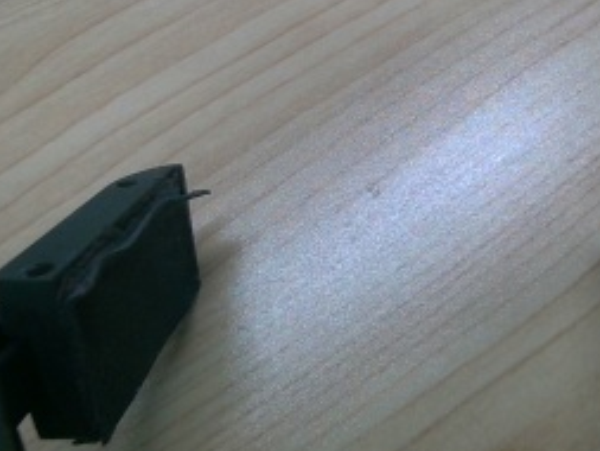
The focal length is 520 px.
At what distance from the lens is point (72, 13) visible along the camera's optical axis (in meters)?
0.136

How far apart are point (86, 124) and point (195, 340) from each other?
5.7cm

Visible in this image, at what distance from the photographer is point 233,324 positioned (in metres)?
0.102

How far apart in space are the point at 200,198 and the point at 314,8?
57mm

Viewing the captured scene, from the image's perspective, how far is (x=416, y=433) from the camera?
9.0 centimetres

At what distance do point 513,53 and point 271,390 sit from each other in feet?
0.307

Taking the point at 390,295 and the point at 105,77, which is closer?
the point at 390,295

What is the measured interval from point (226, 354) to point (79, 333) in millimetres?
37

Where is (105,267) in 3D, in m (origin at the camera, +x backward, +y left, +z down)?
(-0.071, 0.024, 0.005)

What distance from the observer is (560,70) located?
114mm

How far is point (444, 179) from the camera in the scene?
0.352ft

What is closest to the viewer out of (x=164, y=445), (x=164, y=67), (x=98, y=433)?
(x=98, y=433)

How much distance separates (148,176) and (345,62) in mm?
58

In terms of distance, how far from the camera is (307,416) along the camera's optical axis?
0.094 metres

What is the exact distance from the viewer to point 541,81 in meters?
0.113

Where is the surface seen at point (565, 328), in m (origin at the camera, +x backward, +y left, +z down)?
(-0.092, -0.051, 0.020)

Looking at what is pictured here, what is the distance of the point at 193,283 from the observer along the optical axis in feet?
0.341

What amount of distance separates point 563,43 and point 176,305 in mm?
106

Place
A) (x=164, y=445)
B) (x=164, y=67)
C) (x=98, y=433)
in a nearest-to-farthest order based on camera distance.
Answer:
(x=98, y=433)
(x=164, y=445)
(x=164, y=67)

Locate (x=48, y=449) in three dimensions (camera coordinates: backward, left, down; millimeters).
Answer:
(-98, 43, 38)

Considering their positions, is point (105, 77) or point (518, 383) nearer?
point (518, 383)

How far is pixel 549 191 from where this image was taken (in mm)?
103
